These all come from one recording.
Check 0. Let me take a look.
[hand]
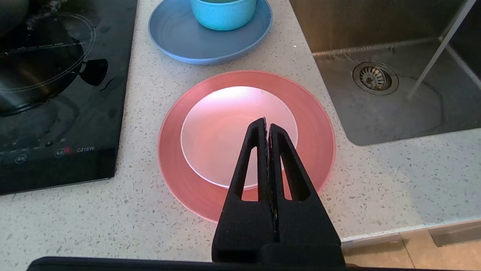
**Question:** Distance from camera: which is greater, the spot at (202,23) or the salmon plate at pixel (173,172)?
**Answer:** The spot at (202,23)

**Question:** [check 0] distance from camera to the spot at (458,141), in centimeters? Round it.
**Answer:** 28 centimeters

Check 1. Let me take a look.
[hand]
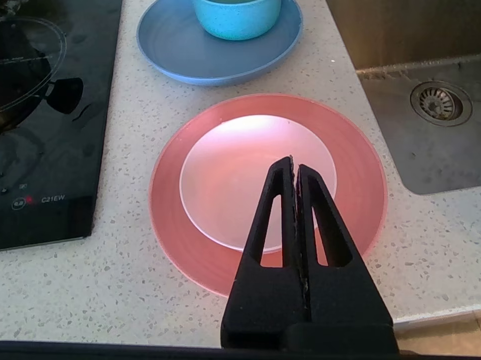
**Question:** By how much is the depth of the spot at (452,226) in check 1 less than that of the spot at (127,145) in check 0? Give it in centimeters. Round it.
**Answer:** 4 centimeters

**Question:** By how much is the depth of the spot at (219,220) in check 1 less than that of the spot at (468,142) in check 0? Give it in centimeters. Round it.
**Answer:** 5 centimeters

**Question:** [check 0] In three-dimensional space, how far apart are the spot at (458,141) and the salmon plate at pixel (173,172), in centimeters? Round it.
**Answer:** 32 centimeters

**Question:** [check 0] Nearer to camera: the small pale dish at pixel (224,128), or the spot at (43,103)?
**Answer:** The small pale dish at pixel (224,128)

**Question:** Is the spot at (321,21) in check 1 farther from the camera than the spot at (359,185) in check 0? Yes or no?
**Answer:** Yes

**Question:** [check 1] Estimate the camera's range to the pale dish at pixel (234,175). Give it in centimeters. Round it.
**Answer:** 26 centimeters

